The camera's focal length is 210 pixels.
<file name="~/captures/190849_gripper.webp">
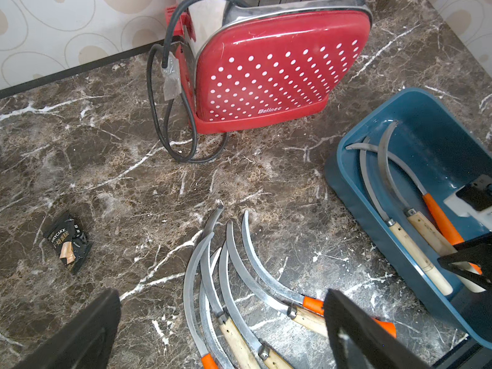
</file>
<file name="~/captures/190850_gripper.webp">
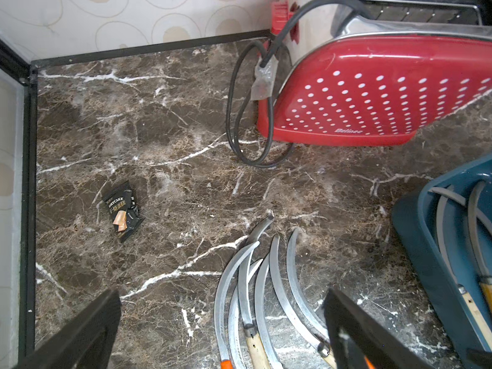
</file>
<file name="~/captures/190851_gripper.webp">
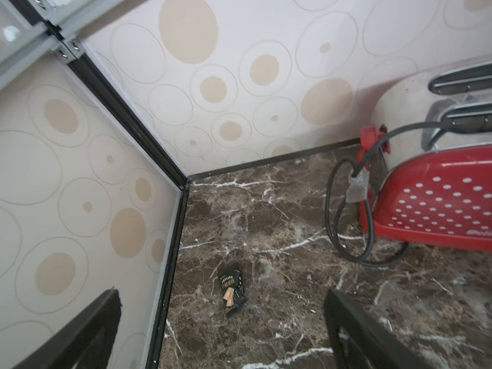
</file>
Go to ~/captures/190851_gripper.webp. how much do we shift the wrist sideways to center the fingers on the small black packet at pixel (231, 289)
right by 0.6 inches

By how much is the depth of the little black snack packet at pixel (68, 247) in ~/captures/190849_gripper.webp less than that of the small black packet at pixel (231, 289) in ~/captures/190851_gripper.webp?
3.2 inches

